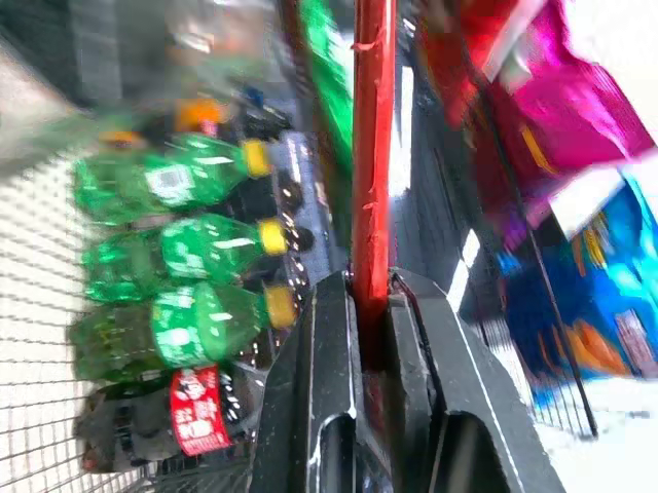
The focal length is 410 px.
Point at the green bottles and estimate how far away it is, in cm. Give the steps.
Pixel: (175, 258)
Opposite edges: (88, 273), (285, 235)
Size in the image = sqrt((285 - 88)^2 + (273 - 235)^2) = 201 px
Physical size: about 15.2 cm
Distance from the camera = focal length * physical size / size in the image = 410 * 15.2 / 201 = 31.0 cm
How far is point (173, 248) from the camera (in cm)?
30.2
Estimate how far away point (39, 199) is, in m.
0.270
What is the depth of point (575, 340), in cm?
27.3
